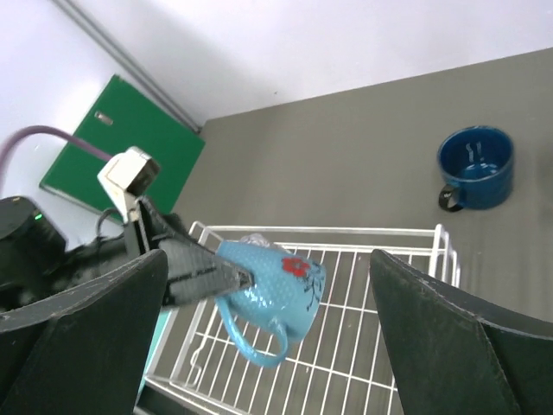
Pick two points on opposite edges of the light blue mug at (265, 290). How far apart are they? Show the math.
True size ≈ 9.9 cm
Edges: (251, 361), (274, 250)
Size in the image = √((274 - 251)² + (361 - 250)²) = 113 px
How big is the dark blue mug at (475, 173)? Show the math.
True size ≈ 11.3 cm
Edges: (475, 126), (476, 208)
Size in the image = √((476 - 475)² + (208 - 126)²) = 82 px
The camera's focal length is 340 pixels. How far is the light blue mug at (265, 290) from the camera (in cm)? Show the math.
Distance from the camera = focal length × true size / size in the image = 340 × 9.9 / 113 = 29.8 cm
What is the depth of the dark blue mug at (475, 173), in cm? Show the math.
Distance from the camera = focal length × true size / size in the image = 340 × 11.3 / 82 = 46.9 cm
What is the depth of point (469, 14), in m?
0.55
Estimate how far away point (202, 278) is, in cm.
29.3
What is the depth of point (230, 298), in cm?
30.6
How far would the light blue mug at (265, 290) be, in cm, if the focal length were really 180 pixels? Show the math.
Distance from the camera = focal length × true size / size in the image = 180 × 9.9 / 113 = 15.8 cm
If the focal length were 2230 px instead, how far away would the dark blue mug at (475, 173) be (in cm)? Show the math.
Distance from the camera = focal length × true size / size in the image = 2230 × 11.3 / 82 = 307.3 cm
